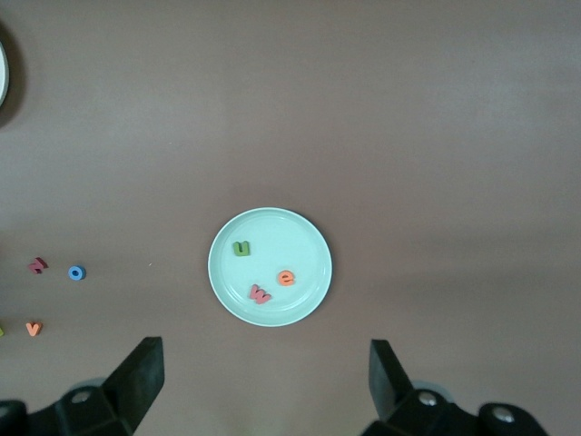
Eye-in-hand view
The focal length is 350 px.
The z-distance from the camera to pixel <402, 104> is 53.0 cm.
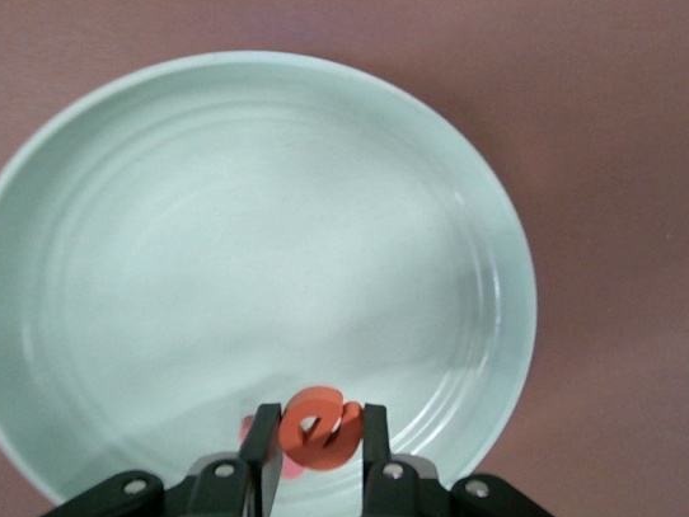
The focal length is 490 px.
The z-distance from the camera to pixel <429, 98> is 17.8 cm.
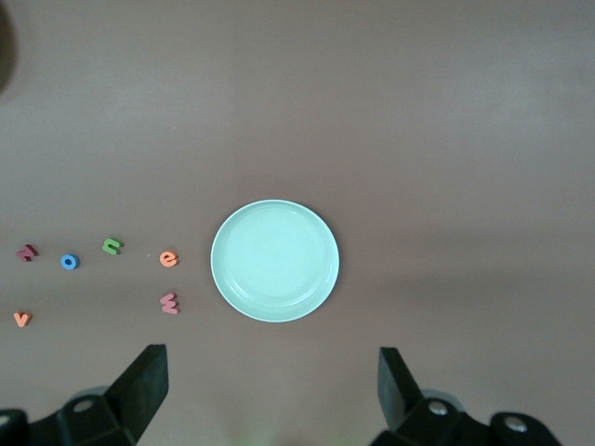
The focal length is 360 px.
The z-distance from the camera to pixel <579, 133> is 52.9 cm.
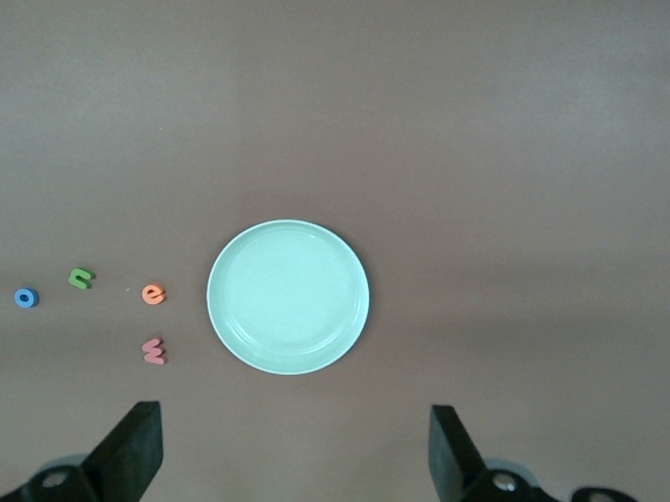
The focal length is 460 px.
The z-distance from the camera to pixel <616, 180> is 55.6 cm.
